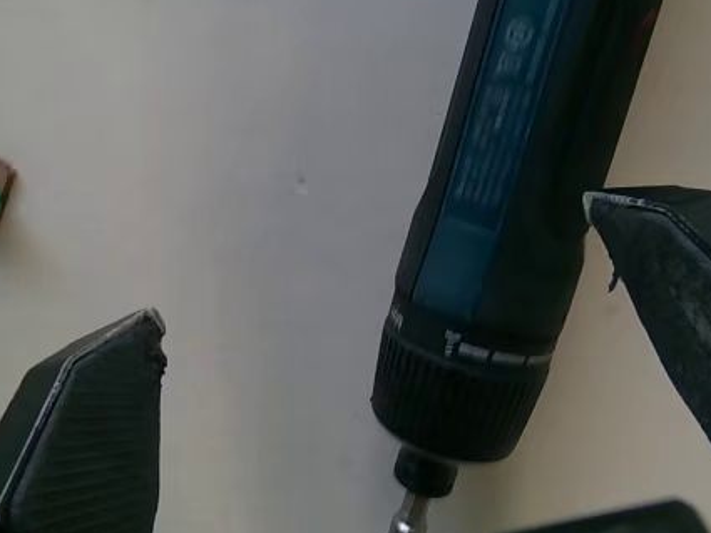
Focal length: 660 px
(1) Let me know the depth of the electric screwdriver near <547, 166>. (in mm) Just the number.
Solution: 128
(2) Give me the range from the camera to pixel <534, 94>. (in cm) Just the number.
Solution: 12.6
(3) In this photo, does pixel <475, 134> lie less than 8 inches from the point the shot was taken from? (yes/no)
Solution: yes
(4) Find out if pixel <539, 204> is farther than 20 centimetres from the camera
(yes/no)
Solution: no
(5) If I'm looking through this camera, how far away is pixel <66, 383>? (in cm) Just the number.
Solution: 7.6
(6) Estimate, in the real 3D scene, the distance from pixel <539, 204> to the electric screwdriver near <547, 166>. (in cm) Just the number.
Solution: 0.8
